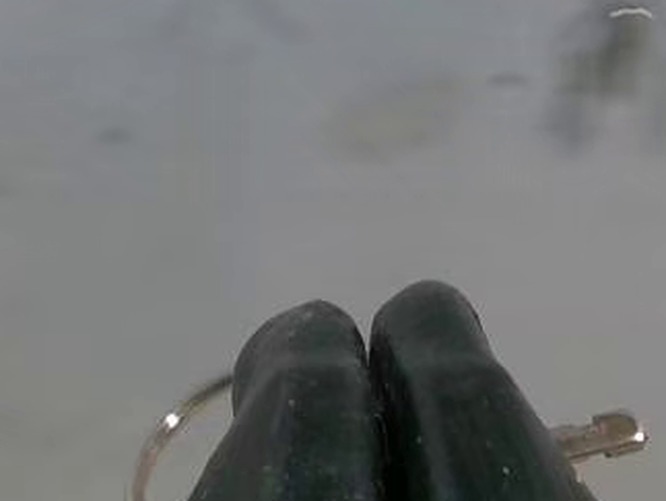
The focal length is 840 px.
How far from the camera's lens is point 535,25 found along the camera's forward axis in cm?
49.0

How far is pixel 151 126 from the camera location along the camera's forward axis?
0.542 metres

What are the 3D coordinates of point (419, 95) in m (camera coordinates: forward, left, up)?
(0.509, -0.051, 0.092)

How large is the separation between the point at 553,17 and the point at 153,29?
241 mm

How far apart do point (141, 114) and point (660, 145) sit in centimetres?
31.7

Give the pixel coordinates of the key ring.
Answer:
(159,462)

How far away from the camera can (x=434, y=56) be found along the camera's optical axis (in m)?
0.503

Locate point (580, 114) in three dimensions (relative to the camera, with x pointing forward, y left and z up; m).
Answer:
(0.496, -0.142, 0.078)

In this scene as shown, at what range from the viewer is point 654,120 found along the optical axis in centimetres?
49.1

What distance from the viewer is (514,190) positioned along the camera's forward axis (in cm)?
51.2

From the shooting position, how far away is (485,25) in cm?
49.5

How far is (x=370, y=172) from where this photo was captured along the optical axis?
524mm

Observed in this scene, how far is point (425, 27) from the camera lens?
0.501 metres
